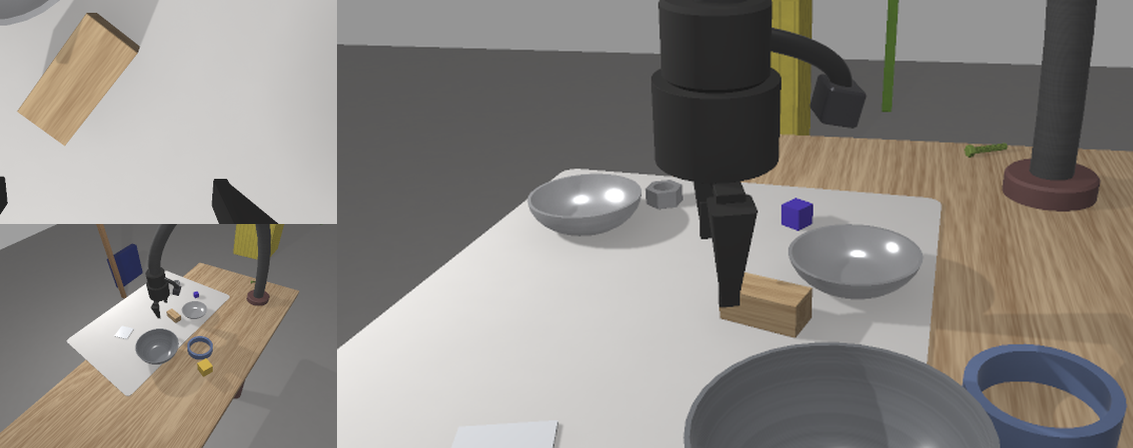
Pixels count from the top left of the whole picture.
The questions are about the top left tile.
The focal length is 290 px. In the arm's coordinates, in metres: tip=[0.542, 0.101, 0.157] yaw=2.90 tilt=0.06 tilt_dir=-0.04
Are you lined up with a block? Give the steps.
Block: at (79, 77)
Spot straight below the gripper: (122, 133)
Gap right in the image ≈ -0.018 m
Gap up in the image ≈ 0.040 m
Image right, in the arm's axes = (cos(yaw), sin(yaw)) = (cos(2.90), sin(2.90)) = (-0.971, 0.239)
Image up, in the arm's axes = (-sin(yaw), cos(yaw)) = (-0.239, -0.971)
Move = gap right × image right + gap up × image up = -0.018 × (-0.971, 0.239) + 0.040 × (-0.239, -0.971) = (0.008, -0.043) m
Goal = tip + move = (0.542, 0.101) + (0.008, -0.043) = (0.550, 0.058) m
Length of the move = √(0.008² + (-0.043)²) = 0.044 m
Lined up (within 0.02 m)? 0.044 ≥ 0.02, so no
